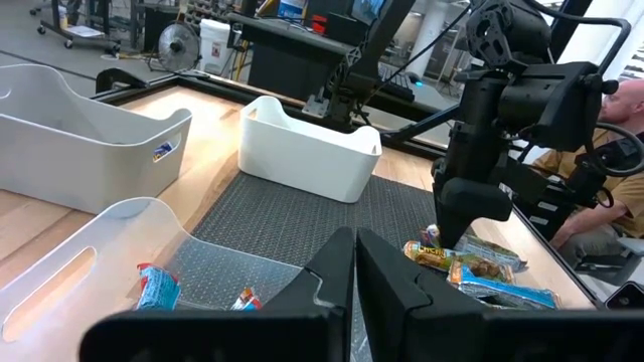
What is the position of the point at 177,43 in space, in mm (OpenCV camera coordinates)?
(-1512, -1448, 3320)

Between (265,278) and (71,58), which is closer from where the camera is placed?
(265,278)

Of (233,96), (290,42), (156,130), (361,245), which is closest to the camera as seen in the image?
(361,245)

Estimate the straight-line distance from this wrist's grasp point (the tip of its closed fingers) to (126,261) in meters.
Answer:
0.22

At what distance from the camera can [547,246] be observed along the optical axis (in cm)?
55.0

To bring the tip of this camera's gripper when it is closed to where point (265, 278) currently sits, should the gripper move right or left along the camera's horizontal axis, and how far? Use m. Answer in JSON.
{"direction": "left", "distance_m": 0.067}

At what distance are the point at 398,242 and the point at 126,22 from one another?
14.757 ft

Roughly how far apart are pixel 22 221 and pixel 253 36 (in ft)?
3.13

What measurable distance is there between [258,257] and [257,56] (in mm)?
1123

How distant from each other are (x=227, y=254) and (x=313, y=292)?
27.7 cm

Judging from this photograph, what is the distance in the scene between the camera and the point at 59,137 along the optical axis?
0.28 m

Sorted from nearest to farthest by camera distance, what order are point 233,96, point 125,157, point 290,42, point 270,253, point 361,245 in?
1. point 361,245
2. point 125,157
3. point 270,253
4. point 233,96
5. point 290,42

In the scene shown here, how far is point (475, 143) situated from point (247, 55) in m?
1.22

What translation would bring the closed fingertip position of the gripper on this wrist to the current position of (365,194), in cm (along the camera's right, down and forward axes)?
(5.7, -0.3, 42.3)

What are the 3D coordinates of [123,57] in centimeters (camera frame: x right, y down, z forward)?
(-215.5, -135.7, 344.8)

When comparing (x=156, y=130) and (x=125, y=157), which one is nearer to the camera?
(x=125, y=157)

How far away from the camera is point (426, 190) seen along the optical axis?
0.61 meters

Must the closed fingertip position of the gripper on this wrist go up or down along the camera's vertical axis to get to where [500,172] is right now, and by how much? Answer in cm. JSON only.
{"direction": "up", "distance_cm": 3.2}

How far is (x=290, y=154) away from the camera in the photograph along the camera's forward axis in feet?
1.47

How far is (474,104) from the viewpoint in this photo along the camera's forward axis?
345 mm

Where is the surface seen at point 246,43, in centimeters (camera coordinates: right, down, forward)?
(-29.6, -53.0, 122.0)

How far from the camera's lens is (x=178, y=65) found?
339.3 centimetres

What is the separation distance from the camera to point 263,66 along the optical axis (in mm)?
1277

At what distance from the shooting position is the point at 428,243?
0.42 metres

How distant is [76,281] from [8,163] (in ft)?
0.48

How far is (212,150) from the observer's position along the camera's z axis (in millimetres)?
520

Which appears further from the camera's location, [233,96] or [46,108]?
[233,96]
